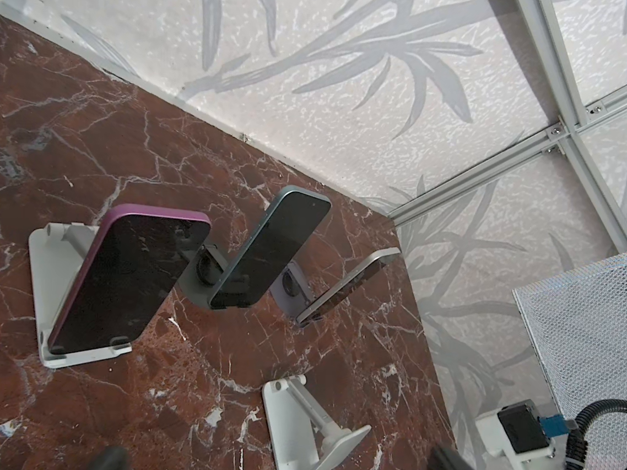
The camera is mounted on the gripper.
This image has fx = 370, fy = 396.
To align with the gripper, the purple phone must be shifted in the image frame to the right.
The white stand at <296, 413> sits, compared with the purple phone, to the right in the photo.
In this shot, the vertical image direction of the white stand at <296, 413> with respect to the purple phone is down.
